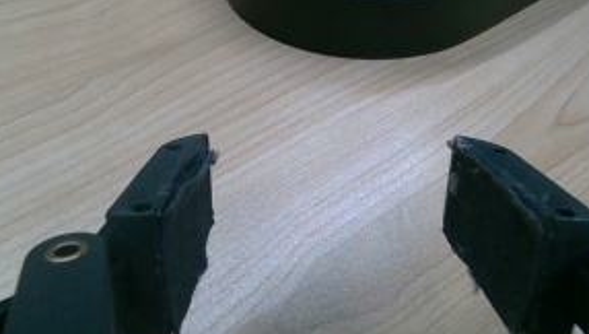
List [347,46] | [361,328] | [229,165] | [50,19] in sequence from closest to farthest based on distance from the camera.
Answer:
1. [361,328]
2. [229,165]
3. [347,46]
4. [50,19]

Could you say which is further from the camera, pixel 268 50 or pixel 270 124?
pixel 268 50

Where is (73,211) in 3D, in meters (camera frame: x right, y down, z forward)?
(-0.072, 0.014, 0.145)

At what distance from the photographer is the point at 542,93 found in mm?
178

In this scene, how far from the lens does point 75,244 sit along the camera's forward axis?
68mm

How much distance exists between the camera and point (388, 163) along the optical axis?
15.7 centimetres

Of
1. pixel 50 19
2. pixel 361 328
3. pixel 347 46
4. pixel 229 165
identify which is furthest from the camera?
pixel 50 19

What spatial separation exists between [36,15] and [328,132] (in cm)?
15.9

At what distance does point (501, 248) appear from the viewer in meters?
0.08

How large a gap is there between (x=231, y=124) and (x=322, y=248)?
6.1 centimetres

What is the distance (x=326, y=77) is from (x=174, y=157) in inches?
4.32

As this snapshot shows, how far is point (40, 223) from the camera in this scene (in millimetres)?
142

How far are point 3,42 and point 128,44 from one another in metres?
0.06

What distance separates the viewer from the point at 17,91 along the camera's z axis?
17.9cm

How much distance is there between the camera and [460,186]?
0.313ft

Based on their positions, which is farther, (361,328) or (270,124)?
(270,124)

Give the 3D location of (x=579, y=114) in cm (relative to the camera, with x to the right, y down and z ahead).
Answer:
(10.9, -2.0, 17.1)

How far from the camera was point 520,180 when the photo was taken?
0.260ft

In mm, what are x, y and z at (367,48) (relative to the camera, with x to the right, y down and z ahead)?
(31, -50, 185)

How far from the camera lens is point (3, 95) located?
178 millimetres

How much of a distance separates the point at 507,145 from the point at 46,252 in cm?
15.1

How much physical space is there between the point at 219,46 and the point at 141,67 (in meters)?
0.04

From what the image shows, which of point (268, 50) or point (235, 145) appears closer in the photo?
point (235, 145)
